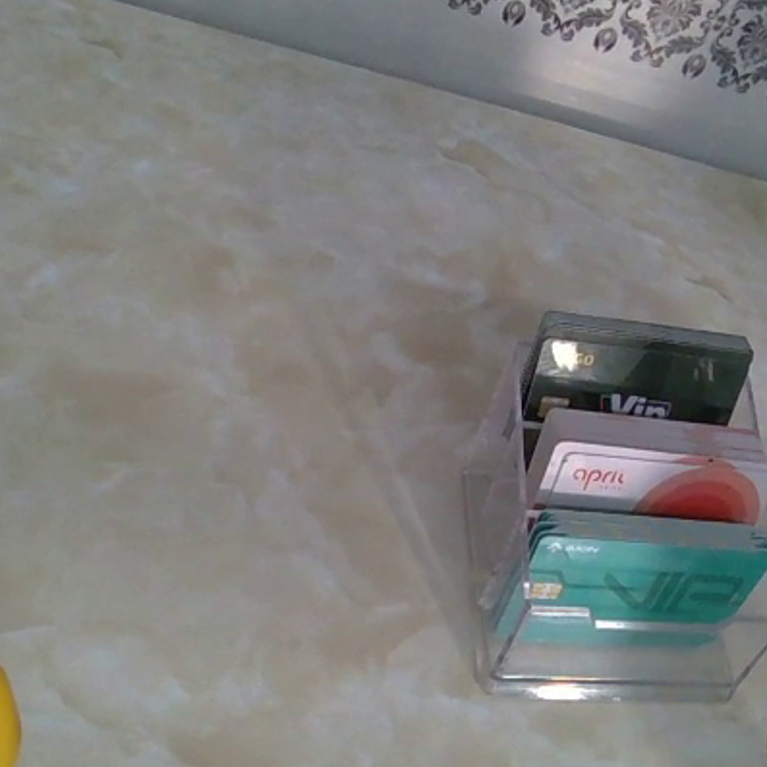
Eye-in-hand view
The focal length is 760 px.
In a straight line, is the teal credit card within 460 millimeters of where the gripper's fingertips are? yes
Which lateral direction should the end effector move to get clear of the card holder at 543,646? left
